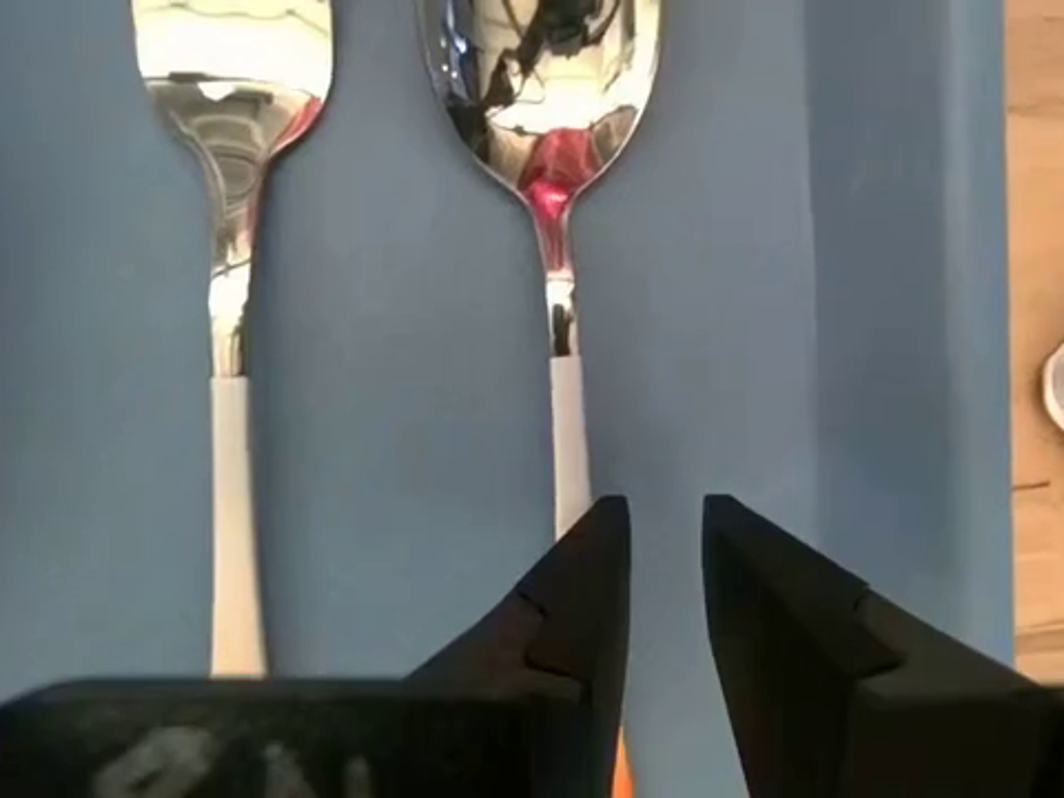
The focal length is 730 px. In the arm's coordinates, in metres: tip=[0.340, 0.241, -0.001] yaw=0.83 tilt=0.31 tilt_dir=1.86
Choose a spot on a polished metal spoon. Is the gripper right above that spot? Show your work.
Polished metal spoon: at (546, 134)
Spot straight below the gripper: (664, 507)
Offset right in the picture: about -0.019 m
Offset up in the picture: about 0.057 m
Picture right, in the arm's axes = (cos(yaw), sin(yaw)) = (cos(0.83), sin(0.83)) = (0.675, 0.738)
Picture up, in the arm's axes = (-sin(yaw), cos(yaw)) = (-0.738, 0.675)
Move = offset right * picture right + offset up * picture up = -0.019 * (0.675, 0.738) + 0.057 * (-0.738, 0.675) = (-0.055, 0.024) m
Target = tip + move = (0.340, 0.241) + (-0.055, 0.024) = (0.285, 0.265) m
Distance to move = sqrt((-0.055)^2 + 0.024^2) = 0.060 m
Lined up (within 0.02 m)? 0.060 >= 0.02, so no
